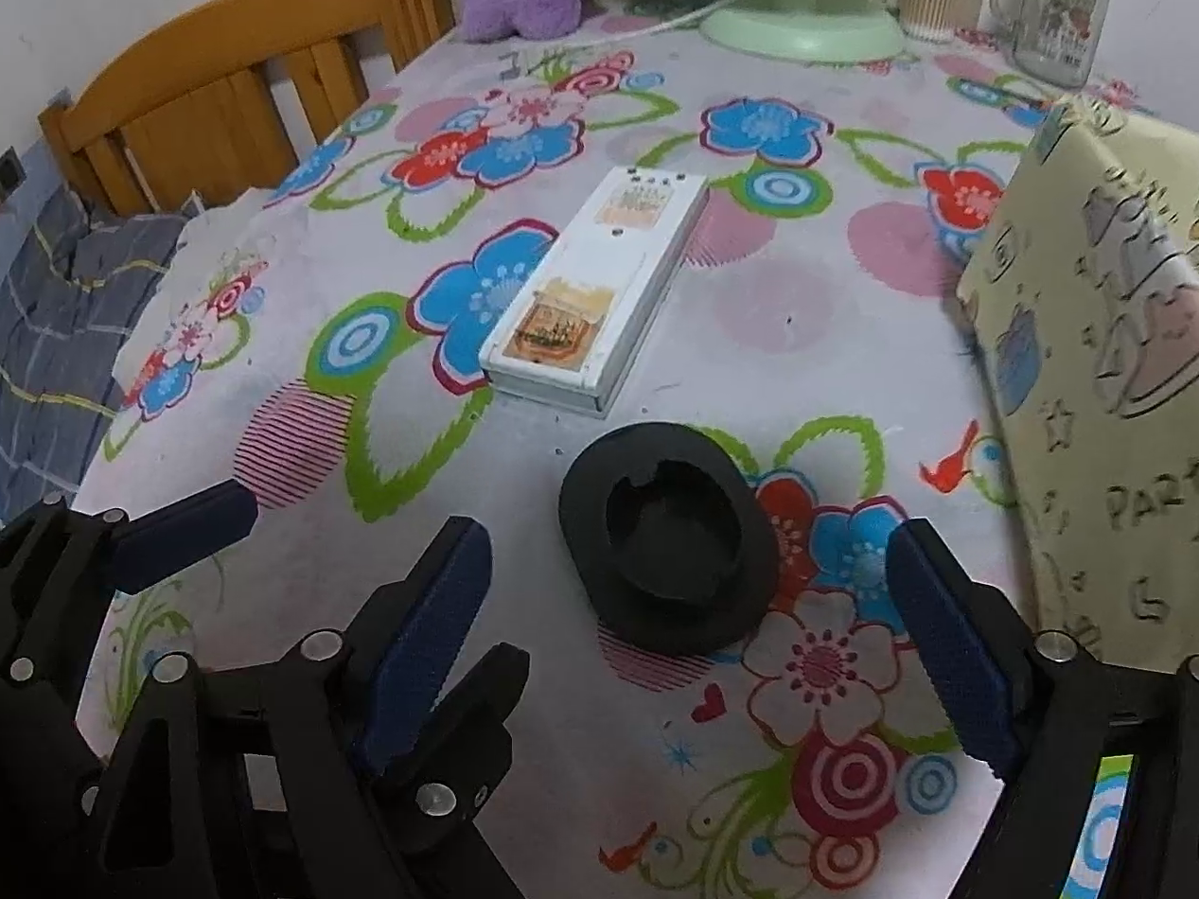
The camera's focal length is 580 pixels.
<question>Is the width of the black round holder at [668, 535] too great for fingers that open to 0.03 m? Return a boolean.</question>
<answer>True</answer>
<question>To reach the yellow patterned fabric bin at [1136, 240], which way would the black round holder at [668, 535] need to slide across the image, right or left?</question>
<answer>Right.</answer>
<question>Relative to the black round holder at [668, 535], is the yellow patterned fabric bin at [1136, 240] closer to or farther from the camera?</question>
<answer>Closer.</answer>
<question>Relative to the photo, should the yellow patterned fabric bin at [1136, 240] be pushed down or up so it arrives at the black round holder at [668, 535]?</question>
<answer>Down.</answer>
